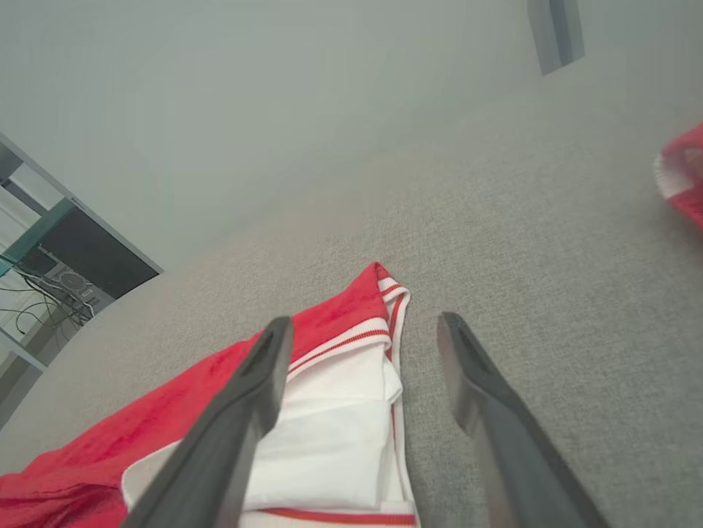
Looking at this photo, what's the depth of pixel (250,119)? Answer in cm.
67.9
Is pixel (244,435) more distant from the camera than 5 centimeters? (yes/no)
yes
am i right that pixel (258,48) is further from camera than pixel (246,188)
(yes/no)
no
